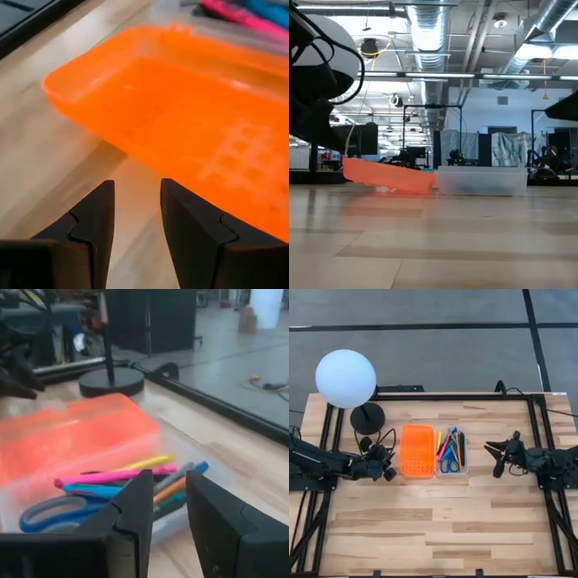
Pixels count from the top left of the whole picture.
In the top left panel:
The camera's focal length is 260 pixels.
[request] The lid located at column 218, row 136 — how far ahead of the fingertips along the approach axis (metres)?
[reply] 0.094m
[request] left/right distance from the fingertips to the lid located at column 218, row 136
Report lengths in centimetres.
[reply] right 6.9cm
